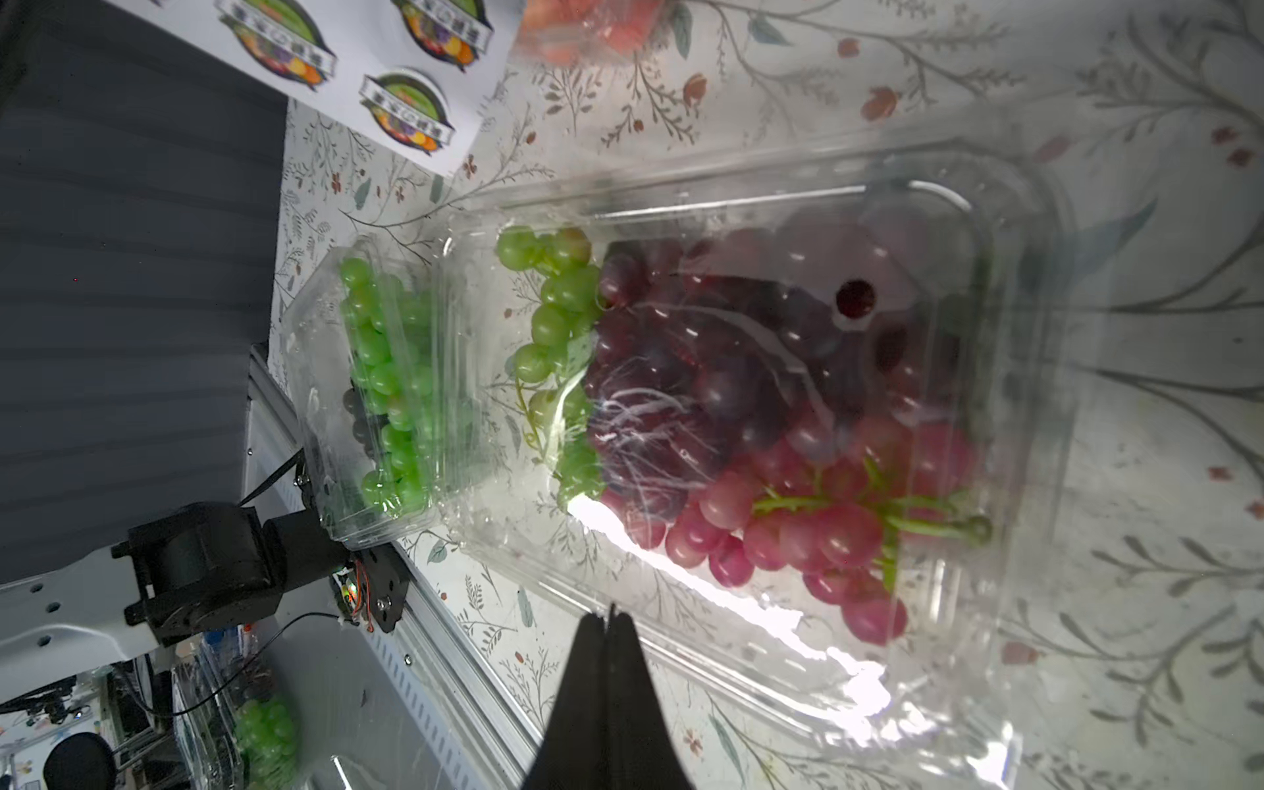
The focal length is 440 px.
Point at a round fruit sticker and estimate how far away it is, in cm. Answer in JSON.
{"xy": [401, 97], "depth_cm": 11.5}
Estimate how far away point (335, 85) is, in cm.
11.2
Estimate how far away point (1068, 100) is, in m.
0.131
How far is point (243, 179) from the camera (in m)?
0.500
